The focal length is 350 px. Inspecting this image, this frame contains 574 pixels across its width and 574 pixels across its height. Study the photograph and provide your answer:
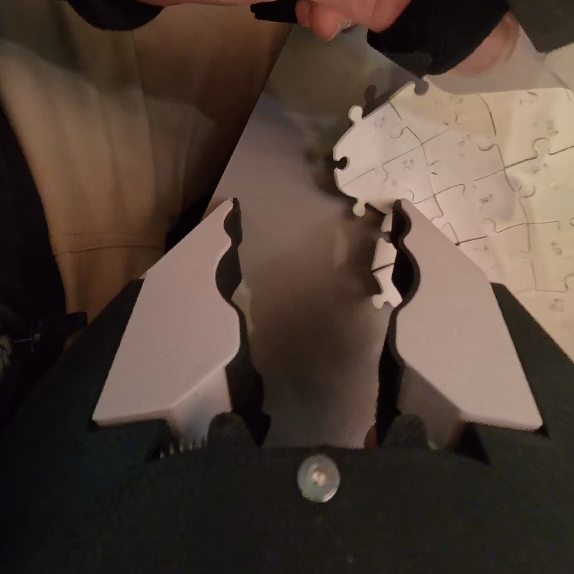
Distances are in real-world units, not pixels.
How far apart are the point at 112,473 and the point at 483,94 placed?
0.500 ft

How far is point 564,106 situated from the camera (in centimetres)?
10.9

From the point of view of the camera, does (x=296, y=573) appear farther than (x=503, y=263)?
No

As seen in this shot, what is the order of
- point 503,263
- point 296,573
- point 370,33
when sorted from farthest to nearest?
point 503,263, point 370,33, point 296,573

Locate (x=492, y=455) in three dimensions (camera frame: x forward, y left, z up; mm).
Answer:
(58, -33, -26)

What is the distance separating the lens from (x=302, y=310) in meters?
0.153

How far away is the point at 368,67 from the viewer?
14.5cm

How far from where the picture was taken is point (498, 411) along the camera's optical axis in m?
0.063

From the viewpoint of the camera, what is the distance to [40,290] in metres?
0.146

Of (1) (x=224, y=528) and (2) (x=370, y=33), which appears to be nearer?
(1) (x=224, y=528)

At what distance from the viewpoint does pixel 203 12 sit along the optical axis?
0.597 feet

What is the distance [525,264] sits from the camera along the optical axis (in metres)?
0.134

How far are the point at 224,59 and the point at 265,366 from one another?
0.565 ft

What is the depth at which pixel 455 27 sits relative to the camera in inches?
2.94

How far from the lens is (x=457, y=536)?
1.88 inches

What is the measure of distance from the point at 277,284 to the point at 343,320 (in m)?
0.033

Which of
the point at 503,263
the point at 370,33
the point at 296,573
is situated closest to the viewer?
the point at 296,573

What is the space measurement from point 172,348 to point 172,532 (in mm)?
34

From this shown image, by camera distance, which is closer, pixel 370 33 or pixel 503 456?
pixel 503 456

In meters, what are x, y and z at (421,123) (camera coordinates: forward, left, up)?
(0.128, -0.054, 0.066)

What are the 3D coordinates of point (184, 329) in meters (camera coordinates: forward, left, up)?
(0.082, 0.022, -0.008)

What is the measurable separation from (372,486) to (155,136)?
20.6cm

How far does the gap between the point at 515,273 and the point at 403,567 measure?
12.7 centimetres
